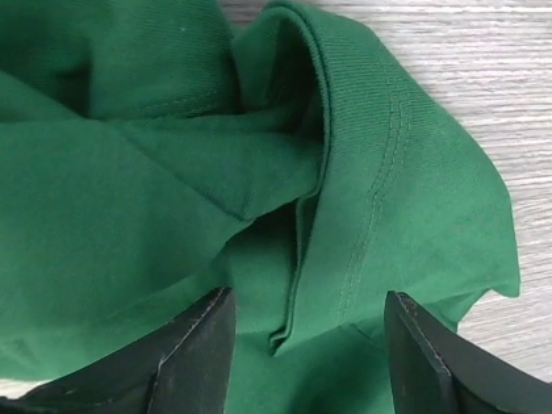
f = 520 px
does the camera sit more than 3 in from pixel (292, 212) yes
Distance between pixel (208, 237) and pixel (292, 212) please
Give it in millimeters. It's about 39 mm.
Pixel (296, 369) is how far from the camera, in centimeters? About 19.3 cm from the camera.
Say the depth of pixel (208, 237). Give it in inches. I'd estimate 4.8 in.
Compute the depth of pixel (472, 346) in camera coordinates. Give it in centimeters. About 9.5 cm from the camera.
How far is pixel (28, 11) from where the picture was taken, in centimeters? It's 12.5 cm away.
